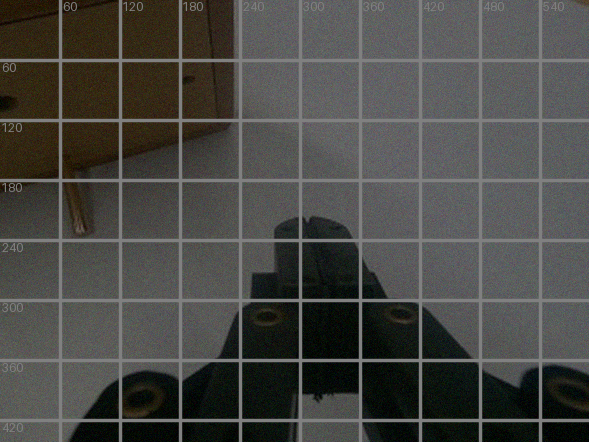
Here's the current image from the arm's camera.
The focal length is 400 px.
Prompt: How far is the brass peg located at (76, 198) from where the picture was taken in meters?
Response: 0.186 m

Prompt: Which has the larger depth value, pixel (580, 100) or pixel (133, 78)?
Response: pixel (580, 100)

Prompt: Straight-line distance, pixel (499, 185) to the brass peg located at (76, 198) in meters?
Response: 0.209 m

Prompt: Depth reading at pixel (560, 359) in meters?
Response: 0.161 m

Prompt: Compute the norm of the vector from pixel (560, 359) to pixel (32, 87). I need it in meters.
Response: 0.229 m

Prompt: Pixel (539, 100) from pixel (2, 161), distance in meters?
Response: 0.288 m

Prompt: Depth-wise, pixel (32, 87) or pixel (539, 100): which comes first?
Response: pixel (32, 87)

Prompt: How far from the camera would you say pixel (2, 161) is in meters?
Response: 0.175 m

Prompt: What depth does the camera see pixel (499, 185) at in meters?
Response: 0.206 m

